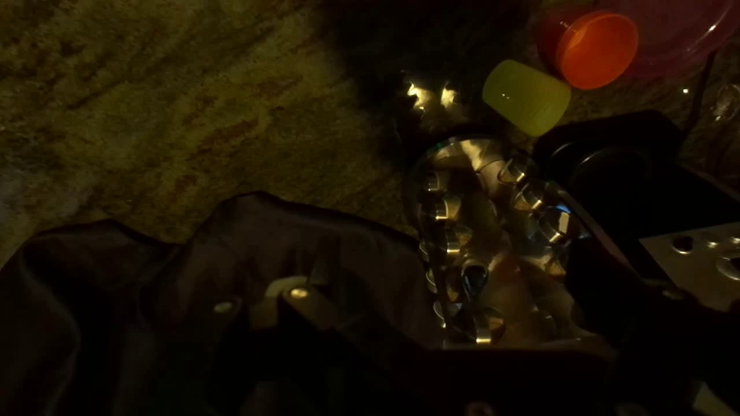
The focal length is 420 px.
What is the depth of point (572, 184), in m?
0.621
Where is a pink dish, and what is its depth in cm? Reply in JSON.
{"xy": [682, 40], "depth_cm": 52.6}
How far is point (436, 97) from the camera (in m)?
0.565
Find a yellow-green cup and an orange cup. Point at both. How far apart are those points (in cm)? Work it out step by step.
Yellow-green cup: at (526, 97), depth ≈ 51.7 cm
Orange cup: at (599, 51), depth ≈ 44.8 cm
Gap across the image ≈ 6.1 cm
Depth gap = 51.7 - 44.8 = 6.9 cm
Distance = √(gap across the image² + depth gap²) = √(6.1² + 6.9²) = 9.2 cm
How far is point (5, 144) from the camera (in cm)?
54.5
